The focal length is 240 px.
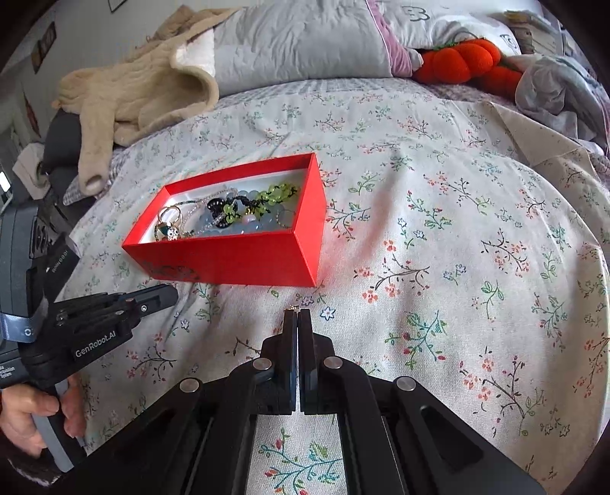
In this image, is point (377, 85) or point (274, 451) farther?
point (377, 85)

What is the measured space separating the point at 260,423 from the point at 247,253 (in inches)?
4.20

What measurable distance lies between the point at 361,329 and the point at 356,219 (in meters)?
0.101

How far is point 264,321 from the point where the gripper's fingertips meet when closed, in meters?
0.040

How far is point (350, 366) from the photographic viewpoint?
0.074m

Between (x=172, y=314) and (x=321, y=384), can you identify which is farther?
(x=172, y=314)

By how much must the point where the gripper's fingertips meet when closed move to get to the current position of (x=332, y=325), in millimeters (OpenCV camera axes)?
(21, 8, 17)

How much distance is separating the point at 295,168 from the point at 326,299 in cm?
11.3

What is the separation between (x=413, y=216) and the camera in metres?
0.191

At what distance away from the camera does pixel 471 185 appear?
203 mm

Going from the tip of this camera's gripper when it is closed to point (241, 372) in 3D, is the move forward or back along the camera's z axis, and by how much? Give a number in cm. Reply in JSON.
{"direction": "back", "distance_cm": 5.8}

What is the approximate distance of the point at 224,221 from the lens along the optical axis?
173 mm

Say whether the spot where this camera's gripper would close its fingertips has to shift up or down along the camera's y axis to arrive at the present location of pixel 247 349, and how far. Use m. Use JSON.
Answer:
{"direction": "down", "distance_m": 0.026}

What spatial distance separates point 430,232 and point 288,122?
354 millimetres

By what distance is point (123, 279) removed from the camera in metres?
0.227

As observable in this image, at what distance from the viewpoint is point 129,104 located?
0.657 metres

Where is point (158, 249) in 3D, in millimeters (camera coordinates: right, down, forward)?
(-116, -7, 168)

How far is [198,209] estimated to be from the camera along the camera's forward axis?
0.699 feet

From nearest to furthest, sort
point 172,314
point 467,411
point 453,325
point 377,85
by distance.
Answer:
point 467,411 → point 453,325 → point 172,314 → point 377,85

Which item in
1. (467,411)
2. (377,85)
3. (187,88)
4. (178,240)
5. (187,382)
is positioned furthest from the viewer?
(187,88)

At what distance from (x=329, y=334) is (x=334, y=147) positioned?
24.6cm

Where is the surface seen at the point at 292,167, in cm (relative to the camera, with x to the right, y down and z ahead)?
(-0.5, -7.7, 19.2)

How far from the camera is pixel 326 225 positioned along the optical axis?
20.7cm

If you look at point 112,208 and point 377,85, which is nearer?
point 112,208

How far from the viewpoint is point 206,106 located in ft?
1.521

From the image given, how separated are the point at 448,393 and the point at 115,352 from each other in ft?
0.900

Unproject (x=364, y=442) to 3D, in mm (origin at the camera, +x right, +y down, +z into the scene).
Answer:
(16, 45, 42)
